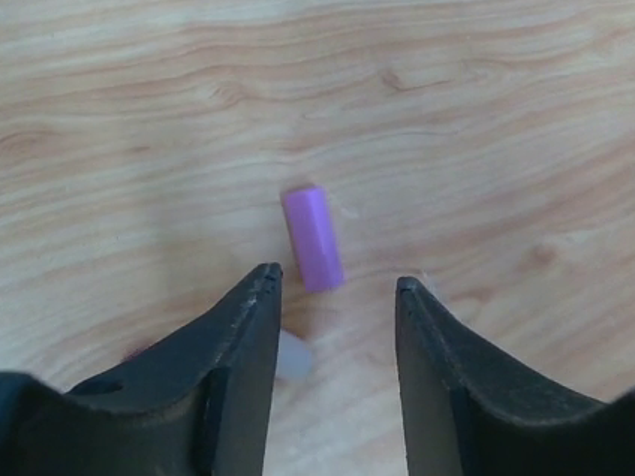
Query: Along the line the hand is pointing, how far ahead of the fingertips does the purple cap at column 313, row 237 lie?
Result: About 25 millimeters, forward only.
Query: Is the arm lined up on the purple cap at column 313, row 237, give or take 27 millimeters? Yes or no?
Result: yes
